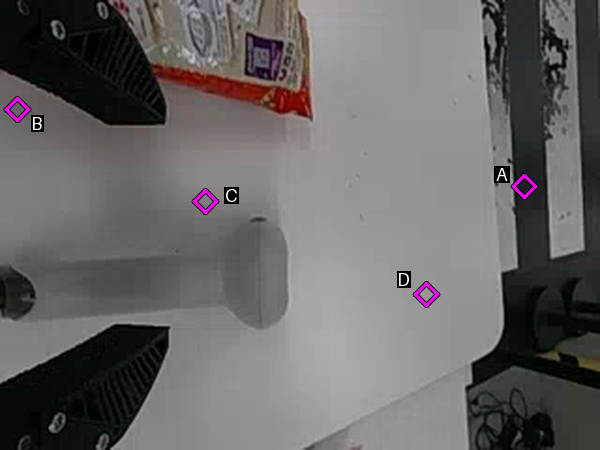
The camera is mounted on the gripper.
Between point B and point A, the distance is 2103 mm.
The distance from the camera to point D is 410 mm.
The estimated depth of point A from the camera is 1922 mm.
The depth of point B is 225 mm.
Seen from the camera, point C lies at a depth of 285 mm.
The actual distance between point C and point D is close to 247 mm.
